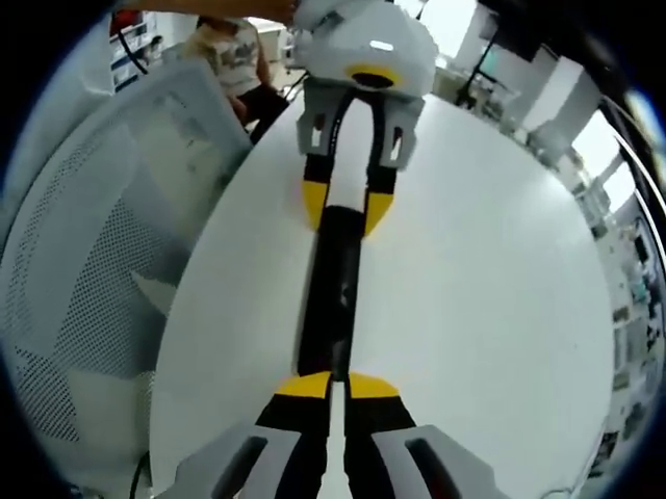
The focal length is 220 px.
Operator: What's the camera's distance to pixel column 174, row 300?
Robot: 15.4 centimeters
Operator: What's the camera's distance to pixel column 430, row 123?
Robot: 35.3 centimeters
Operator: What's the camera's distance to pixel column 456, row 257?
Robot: 21.8 centimeters
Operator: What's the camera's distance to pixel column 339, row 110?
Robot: 13.4 centimeters
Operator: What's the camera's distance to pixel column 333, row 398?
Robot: 14.6 centimeters
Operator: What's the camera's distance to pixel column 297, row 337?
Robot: 16.2 centimeters
